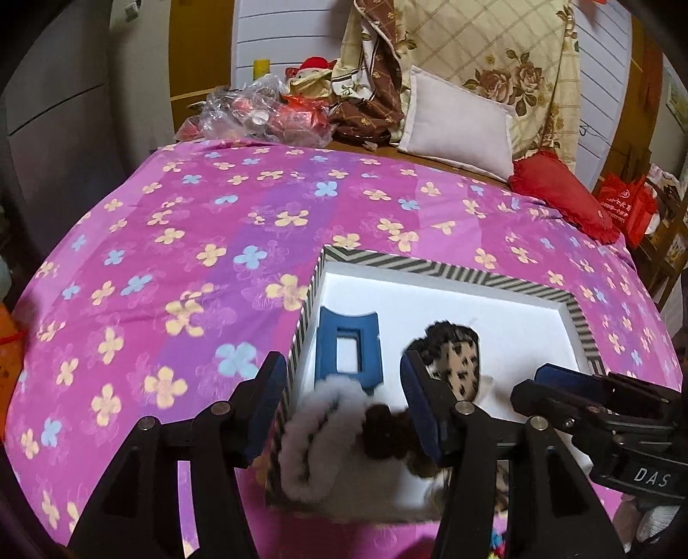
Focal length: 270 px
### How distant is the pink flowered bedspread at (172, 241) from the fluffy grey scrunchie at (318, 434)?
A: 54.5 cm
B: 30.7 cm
B

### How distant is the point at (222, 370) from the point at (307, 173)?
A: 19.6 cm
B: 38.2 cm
B

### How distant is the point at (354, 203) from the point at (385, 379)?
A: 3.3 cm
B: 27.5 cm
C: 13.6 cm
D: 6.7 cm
B

